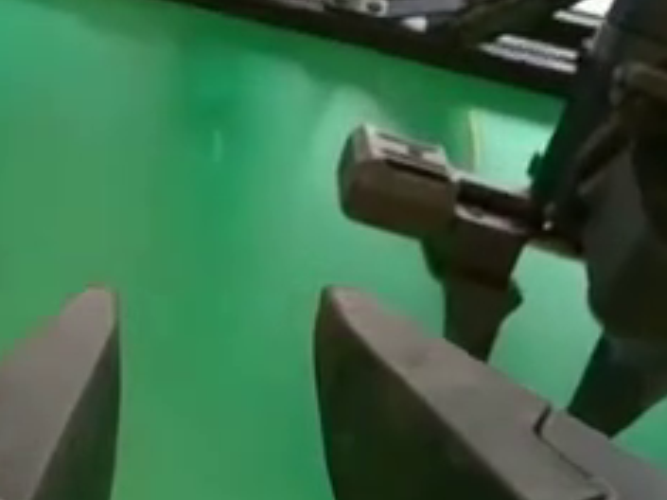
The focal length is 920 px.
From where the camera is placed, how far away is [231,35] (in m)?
0.56

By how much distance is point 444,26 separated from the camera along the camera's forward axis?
569mm

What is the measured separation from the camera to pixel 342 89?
54.3 cm

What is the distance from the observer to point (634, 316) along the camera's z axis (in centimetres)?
27.0

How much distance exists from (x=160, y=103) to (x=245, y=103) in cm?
4.8

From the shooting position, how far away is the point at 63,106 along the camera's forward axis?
1.576 ft

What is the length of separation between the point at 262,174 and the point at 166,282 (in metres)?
0.09

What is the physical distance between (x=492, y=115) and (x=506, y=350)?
172 millimetres

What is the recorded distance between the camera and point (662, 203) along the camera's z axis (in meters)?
0.27

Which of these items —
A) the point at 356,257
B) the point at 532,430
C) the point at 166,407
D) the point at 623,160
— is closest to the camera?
the point at 532,430

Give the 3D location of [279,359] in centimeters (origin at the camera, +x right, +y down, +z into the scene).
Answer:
(-2.4, 4.6, 40.4)

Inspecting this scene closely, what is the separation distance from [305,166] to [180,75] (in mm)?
96

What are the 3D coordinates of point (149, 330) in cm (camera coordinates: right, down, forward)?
(-8.0, 3.5, 39.5)

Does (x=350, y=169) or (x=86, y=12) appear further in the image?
(x=86, y=12)

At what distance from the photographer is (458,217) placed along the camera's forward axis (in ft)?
0.98

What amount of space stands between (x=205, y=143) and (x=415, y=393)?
0.42m

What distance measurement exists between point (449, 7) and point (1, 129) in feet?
0.91

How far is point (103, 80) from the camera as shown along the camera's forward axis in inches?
19.79

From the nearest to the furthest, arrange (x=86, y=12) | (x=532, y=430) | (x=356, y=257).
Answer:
(x=532, y=430) < (x=356, y=257) < (x=86, y=12)

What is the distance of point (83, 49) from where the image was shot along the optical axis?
0.52 metres

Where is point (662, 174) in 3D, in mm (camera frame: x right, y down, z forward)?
(87, -21, 276)

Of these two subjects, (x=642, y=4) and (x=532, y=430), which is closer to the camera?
(x=532, y=430)
